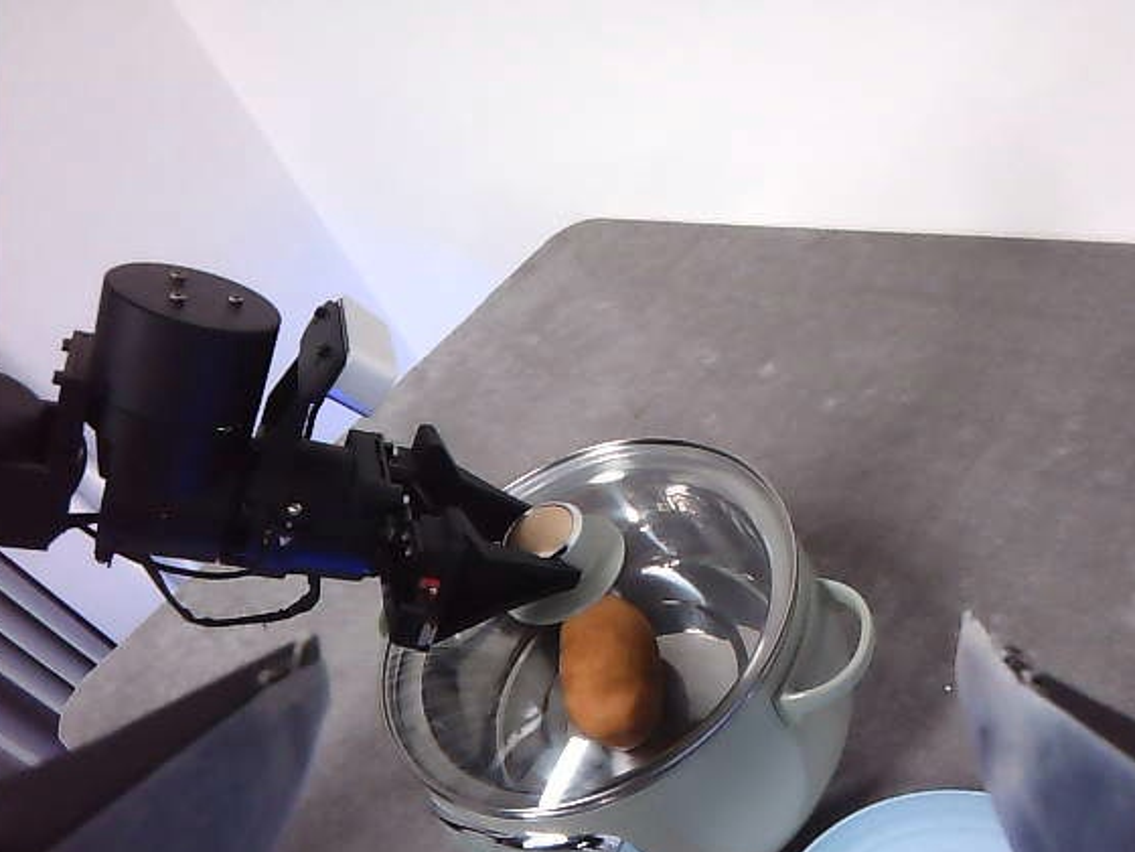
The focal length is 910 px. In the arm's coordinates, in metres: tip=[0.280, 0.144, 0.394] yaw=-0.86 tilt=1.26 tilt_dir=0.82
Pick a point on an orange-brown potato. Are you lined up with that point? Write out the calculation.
Orange-brown potato: pixel (611, 672)
Spot straight below the gripper: below the picture
Gap right in the picture ≈ -0.106 m
Gap up in the picture ≈ 0.226 m
Picture right, in the arm's axes = (cos(yaw), sin(yaw)) = (cos(-0.86), sin(-0.86)) = (0.652, -0.758)
Picture up, in the arm's axes = (-sin(yaw), cos(yaw)) = (0.758, 0.652)
Move = gap right × picture right + gap up × picture up = -0.106 × (0.652, -0.758) + 0.226 × (0.758, 0.652) = (0.102, 0.228) m
New position = tip + move = (0.280, 0.144) + (0.102, 0.228) = (0.382, 0.372) m
Length of the move = √(0.102² + 0.228²) = 0.250 m
Lined up (within 0.02 m)? 0.250 ≥ 0.02, so no
